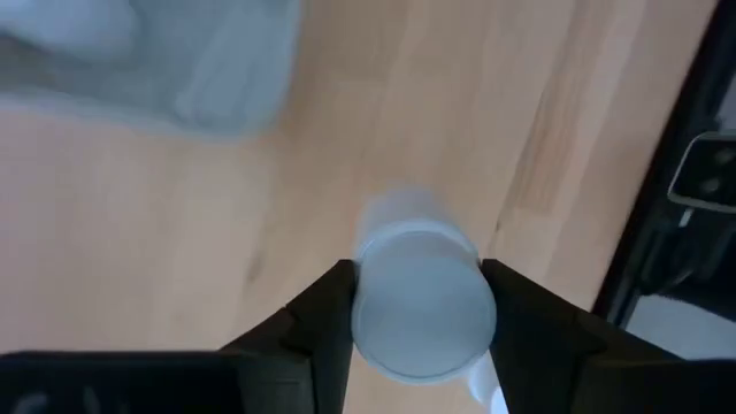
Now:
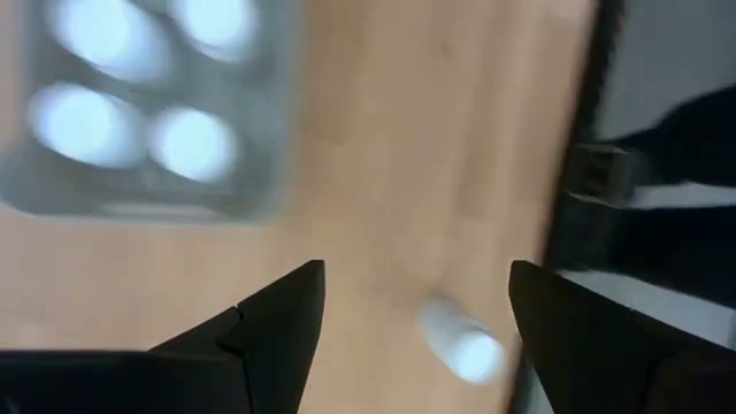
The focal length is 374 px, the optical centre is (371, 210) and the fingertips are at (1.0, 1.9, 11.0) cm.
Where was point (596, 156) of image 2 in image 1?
[714, 148]
